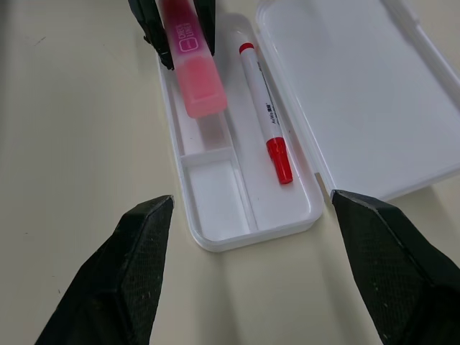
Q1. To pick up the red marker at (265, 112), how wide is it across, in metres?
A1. My estimate is 0.013 metres.

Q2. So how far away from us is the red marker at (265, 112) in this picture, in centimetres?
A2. Approximately 20.9 centimetres.

